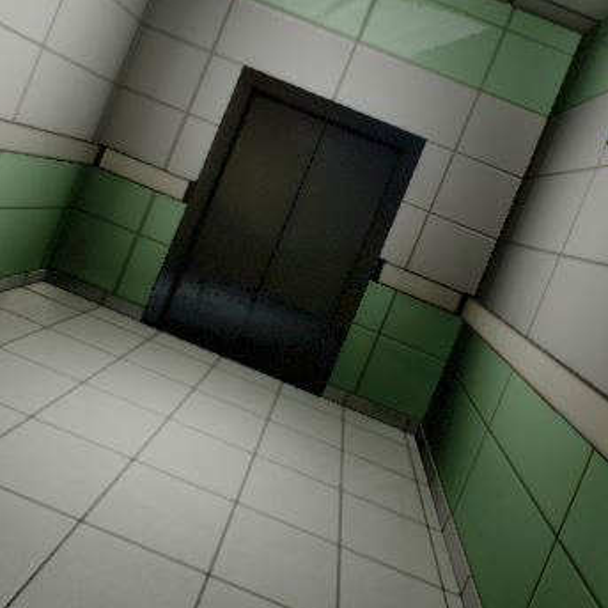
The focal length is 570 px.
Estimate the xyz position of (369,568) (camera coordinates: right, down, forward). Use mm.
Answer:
(297, 1115, 2677)

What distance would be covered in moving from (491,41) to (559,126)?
88 centimetres

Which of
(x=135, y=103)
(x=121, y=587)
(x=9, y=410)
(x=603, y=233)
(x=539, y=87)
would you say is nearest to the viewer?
(x=121, y=587)

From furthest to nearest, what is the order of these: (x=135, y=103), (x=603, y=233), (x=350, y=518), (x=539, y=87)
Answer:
1. (x=135, y=103)
2. (x=539, y=87)
3. (x=350, y=518)
4. (x=603, y=233)

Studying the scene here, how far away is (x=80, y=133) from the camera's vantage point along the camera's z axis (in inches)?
158

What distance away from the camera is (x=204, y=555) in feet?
7.70

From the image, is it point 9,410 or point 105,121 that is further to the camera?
point 105,121

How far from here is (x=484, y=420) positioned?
10.5ft

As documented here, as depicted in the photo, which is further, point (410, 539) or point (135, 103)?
point (135, 103)

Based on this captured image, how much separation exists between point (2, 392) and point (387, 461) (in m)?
2.26

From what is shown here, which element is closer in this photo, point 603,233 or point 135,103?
point 603,233

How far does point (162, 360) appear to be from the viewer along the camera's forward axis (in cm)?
396

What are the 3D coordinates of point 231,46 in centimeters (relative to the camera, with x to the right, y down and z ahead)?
(-55, -197, 411)

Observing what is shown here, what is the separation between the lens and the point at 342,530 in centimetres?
287

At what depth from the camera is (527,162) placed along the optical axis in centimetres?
408

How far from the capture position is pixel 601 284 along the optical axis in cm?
238

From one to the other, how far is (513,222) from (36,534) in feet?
10.8

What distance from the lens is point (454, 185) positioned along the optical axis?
416cm

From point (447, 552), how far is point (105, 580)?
173 centimetres

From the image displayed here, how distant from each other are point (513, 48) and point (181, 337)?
11.0ft

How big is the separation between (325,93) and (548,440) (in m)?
2.88

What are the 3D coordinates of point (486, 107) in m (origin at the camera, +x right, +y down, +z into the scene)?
(1.39, -1.50, 4.03)

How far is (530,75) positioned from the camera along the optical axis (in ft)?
13.0
